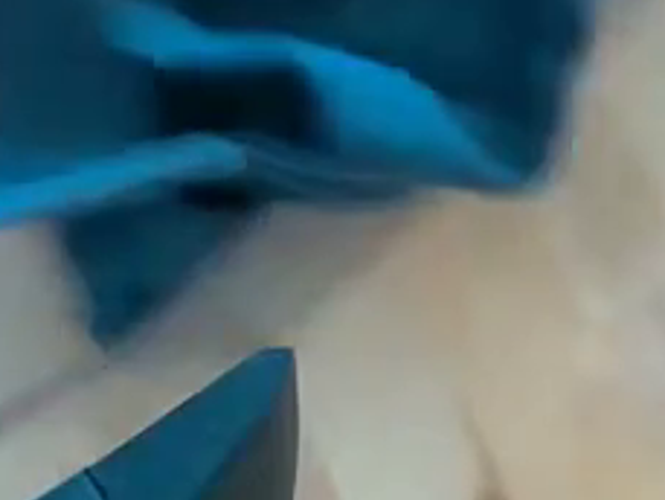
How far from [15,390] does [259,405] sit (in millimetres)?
274

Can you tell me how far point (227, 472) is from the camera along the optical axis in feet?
0.25

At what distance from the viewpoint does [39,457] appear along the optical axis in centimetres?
33.3

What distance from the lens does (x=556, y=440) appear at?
26.4 cm

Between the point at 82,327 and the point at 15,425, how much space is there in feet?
0.14

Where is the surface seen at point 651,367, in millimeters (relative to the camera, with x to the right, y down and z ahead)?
(89, 33, 256)

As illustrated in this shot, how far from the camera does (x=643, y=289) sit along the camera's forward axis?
10.22 inches

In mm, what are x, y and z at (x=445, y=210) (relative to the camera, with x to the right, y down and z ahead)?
(35, -12, 287)

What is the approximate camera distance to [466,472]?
0.895ft

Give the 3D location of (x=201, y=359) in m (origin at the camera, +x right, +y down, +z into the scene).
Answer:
(-0.041, 0.035, 0.313)

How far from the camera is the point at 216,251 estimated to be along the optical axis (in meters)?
0.31

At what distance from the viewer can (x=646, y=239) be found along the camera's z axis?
0.857 feet

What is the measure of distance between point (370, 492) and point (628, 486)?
3.00 inches

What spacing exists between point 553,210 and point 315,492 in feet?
0.36

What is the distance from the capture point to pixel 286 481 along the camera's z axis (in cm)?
9.6

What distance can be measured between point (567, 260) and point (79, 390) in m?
0.17

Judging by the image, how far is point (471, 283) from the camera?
28.0 cm

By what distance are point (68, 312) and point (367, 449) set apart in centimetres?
11.9
